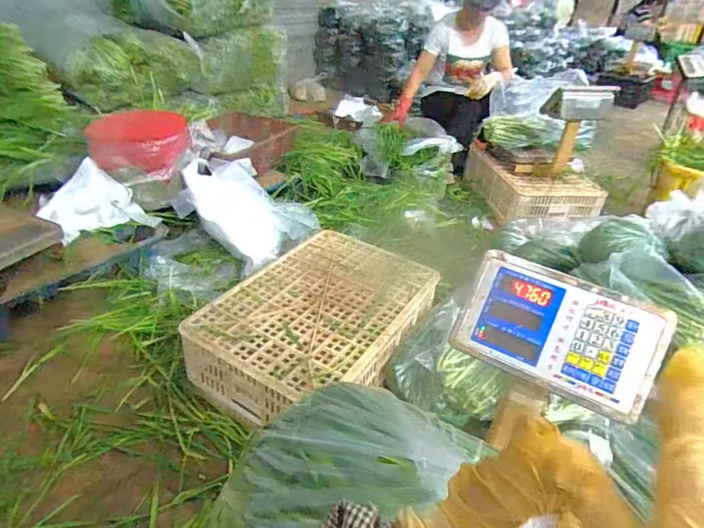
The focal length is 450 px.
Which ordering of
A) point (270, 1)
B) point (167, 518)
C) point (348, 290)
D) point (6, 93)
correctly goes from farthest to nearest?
point (270, 1) > point (6, 93) > point (348, 290) > point (167, 518)

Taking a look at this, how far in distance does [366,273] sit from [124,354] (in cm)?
77.9

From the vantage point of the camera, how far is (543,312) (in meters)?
0.62

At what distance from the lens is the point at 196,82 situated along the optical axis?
233.2cm

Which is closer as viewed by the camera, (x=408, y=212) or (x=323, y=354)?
(x=323, y=354)

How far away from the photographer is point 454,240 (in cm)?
194.3

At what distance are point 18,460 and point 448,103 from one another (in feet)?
8.21

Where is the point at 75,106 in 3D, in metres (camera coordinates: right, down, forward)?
(-1.248, -0.711, 2.051)

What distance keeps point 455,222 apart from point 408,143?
472mm

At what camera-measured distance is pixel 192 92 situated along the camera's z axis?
7.709 feet

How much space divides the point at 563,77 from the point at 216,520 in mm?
2504

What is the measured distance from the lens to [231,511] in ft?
1.65

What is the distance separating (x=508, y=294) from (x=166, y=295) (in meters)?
1.18

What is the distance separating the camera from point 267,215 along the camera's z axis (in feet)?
5.67

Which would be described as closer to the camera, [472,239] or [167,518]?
[167,518]

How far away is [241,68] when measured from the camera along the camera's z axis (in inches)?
96.28

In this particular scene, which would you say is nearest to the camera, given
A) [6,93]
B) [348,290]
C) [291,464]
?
[291,464]

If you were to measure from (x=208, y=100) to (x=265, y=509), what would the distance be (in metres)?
2.35

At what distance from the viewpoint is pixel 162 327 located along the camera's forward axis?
1.46 metres

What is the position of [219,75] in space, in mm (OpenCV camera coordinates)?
(-694, -989, 2381)

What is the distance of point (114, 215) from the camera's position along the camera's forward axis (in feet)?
5.62

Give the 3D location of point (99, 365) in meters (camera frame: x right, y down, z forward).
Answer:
(-0.756, 0.304, 1.363)

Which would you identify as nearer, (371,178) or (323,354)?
(323,354)
